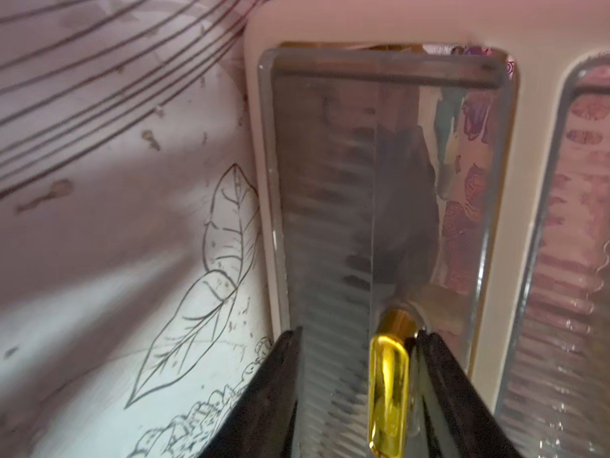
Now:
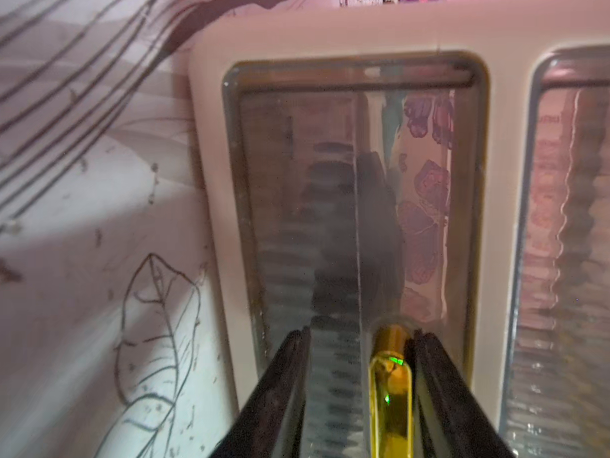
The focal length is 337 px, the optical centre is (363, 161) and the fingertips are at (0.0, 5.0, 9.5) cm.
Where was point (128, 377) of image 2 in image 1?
[210, 251]
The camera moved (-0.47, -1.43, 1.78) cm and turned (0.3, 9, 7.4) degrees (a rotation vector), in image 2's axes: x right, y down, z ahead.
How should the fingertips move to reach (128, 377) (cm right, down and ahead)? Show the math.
In image 1: (210, 251)
Lens distortion: small
Without the rotation = (210, 251) rotated by (-0.3, -9, -7.4) degrees = (155, 285)
Shift in y = 285 - 377 = -92 px
Pixels from centre = 285 - 161 = 124 px
Depth = (focal length * move down - pixels from centre * move ahead) / shift = (337 * (-1.43) - 124 * 1.78) / (-92) = (-481.91 - 220.72) / (-92) = -702.63 / (-92) = 7.6 cm
Right of the camera ~ -5.3 cm
Down from the camera ~ 4.6 cm
From the fingertips = (right, down, depth) - fingertips = (-5.3, 4.6, 7.6) - (0.0, 5.0, 9.5) = (-5.3, -0.4, -1.9) cm
Would the fingertips close on that exact spot? no
